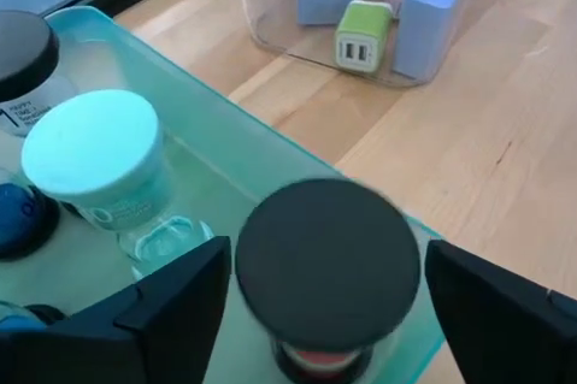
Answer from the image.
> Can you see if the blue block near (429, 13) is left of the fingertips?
No
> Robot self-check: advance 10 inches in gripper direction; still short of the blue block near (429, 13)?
No
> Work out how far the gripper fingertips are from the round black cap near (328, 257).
0.7 inches
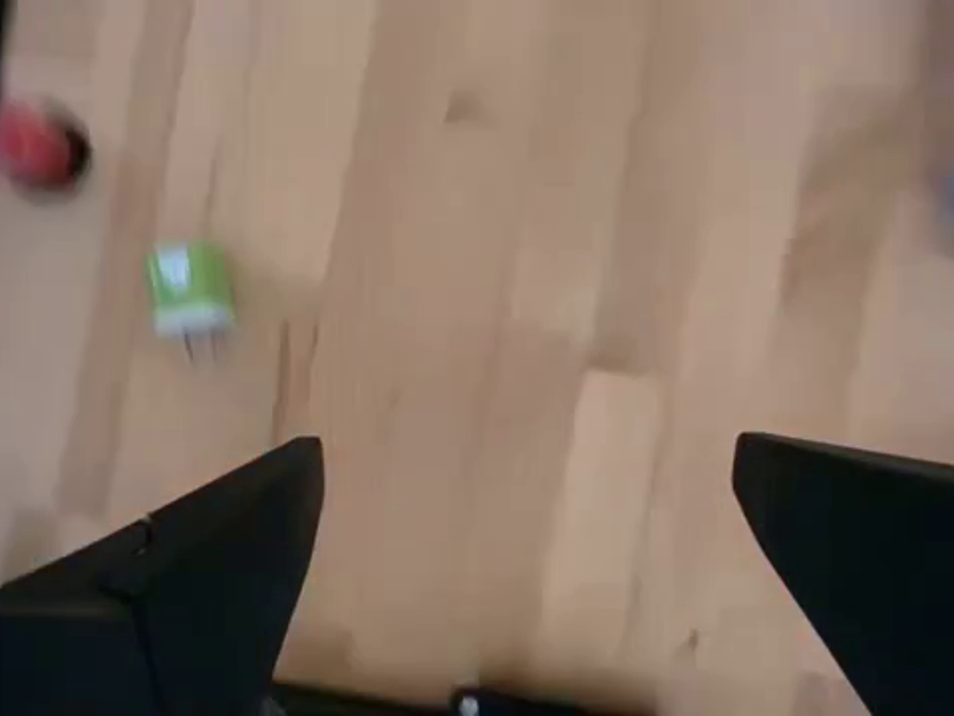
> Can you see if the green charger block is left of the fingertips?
Yes
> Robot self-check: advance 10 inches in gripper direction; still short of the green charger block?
No
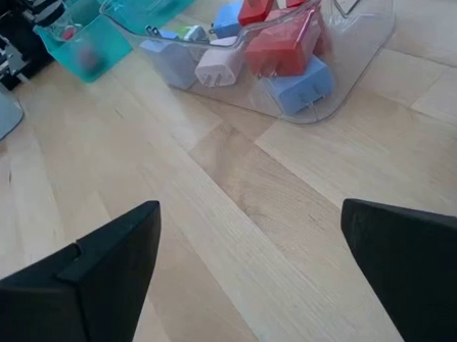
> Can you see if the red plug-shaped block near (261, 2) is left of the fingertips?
No
